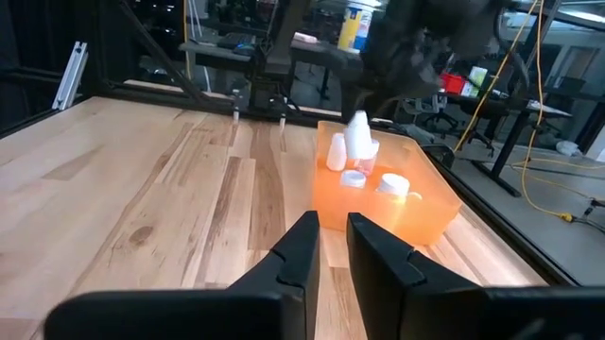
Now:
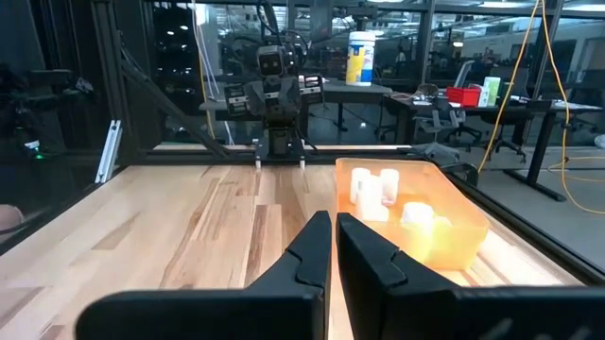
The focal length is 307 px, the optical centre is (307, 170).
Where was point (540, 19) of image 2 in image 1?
[535, 18]
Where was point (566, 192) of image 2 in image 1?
[523, 189]
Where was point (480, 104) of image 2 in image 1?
[463, 93]
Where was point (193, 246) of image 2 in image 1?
[157, 188]
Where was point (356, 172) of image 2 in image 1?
[337, 137]
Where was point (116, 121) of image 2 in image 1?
[82, 43]
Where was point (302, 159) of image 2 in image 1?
[283, 116]
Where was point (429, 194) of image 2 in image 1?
[405, 169]
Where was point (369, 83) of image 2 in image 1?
[360, 52]
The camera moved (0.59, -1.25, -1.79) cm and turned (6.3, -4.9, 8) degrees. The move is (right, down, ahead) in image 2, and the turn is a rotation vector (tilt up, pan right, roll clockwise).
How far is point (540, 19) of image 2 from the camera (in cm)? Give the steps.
Match in image 1: (535, 18)
Lens distortion: small
With the camera's turn undone = (535, 18) rotated by (-6.3, 4.9, -8) degrees = (542, 18)
Parallax in x = 542 - 540 = 2 px, too small to triangulate
Depth by eye ≈ 331.7 cm
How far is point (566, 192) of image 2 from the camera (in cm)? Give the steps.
Match in image 1: (523, 189)
Lens distortion: small
With the camera's turn undone = (523, 189) rotated by (-6.3, 4.9, -8) degrees = (570, 191)
Parallax in x = 570 - 566 = 4 px, too small to triangulate
Depth by eye ≈ 273.3 cm
